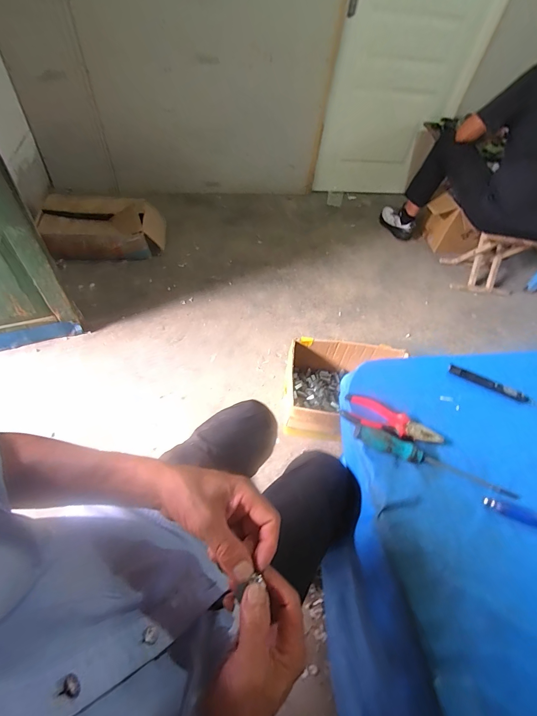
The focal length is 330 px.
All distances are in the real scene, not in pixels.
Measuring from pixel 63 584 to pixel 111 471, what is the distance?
0.100 m

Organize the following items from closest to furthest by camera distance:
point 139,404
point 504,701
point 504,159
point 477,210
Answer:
point 504,701
point 139,404
point 504,159
point 477,210

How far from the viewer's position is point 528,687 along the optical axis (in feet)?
1.190

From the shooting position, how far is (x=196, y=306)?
1.509 m

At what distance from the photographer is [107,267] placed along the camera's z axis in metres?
1.617

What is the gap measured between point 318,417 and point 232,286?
2.793 ft

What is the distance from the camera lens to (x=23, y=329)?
48.42 inches

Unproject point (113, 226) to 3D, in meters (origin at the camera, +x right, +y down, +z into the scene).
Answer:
(-0.742, -0.628, 1.586)

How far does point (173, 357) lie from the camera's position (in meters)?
1.331

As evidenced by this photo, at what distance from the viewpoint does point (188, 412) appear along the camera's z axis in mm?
1219

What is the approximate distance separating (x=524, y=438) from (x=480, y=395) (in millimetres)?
92

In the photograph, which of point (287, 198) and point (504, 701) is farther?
point (287, 198)

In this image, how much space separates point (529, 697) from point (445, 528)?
172mm

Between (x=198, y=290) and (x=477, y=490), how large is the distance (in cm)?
138.0

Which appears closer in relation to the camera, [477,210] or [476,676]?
[476,676]

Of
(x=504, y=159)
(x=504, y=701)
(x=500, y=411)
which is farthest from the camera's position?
(x=504, y=159)

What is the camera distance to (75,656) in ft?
0.802

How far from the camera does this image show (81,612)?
26.9 cm

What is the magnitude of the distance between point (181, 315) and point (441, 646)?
134.8 centimetres

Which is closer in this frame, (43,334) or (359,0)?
(43,334)

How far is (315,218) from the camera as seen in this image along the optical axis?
6.918 feet

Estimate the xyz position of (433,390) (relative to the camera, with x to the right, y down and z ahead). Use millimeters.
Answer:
(294, 59, 589)

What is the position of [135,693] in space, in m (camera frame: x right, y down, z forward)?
(-0.108, 0.271, 0.260)
